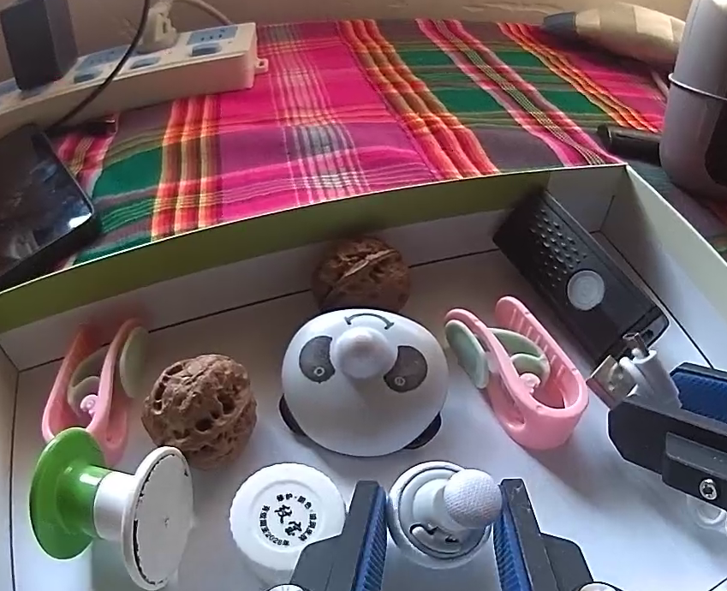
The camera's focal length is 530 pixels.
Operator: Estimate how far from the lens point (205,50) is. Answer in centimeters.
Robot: 29.8 cm
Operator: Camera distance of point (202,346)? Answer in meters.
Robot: 0.164 m
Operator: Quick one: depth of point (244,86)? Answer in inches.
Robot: 12.2 in
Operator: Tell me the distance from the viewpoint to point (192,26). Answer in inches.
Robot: 15.2 in
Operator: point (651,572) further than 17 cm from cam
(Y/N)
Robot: N
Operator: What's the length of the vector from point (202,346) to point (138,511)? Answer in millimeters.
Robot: 75 mm
